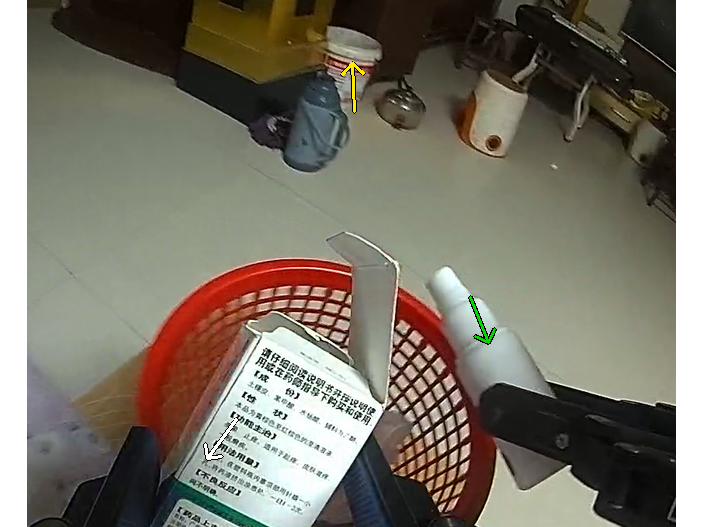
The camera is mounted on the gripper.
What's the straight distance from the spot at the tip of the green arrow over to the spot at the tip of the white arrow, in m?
0.12 metres
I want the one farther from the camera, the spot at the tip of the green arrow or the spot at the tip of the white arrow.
the spot at the tip of the green arrow
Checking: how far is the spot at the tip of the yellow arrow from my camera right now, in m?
2.10 metres
